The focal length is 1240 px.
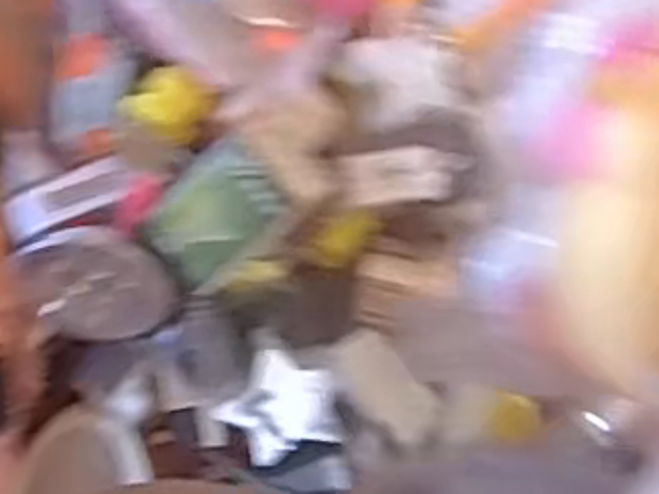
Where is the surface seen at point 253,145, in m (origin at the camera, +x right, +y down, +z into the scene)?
(-0.039, -0.052, 0.629)

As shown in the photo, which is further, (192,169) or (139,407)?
(139,407)

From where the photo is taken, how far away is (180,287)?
67.2 centimetres

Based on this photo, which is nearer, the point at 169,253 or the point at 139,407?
the point at 169,253

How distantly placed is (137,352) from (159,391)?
0.03 metres

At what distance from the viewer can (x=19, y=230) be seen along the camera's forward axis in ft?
2.20

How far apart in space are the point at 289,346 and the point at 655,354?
47.0cm

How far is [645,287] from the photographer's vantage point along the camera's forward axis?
244 mm

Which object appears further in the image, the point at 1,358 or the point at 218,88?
the point at 218,88

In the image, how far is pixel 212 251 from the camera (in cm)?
65.1

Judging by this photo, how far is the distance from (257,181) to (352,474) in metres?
0.20

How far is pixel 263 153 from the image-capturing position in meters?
0.63

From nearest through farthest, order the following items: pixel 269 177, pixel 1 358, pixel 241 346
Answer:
pixel 1 358 < pixel 269 177 < pixel 241 346

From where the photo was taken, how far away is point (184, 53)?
662 millimetres

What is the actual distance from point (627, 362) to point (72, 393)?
53.3cm

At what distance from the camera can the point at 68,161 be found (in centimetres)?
69.3

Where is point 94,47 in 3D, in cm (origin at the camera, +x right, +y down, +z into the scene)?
(-12.7, -10.8, 66.2)

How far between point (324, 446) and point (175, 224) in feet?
0.56

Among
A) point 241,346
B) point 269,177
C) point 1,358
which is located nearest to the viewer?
point 1,358

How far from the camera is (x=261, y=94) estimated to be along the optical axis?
0.67 metres

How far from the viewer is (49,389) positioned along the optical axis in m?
0.73

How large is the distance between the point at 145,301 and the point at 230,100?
0.12 meters

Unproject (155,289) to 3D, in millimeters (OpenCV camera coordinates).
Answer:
(-96, 24, 678)
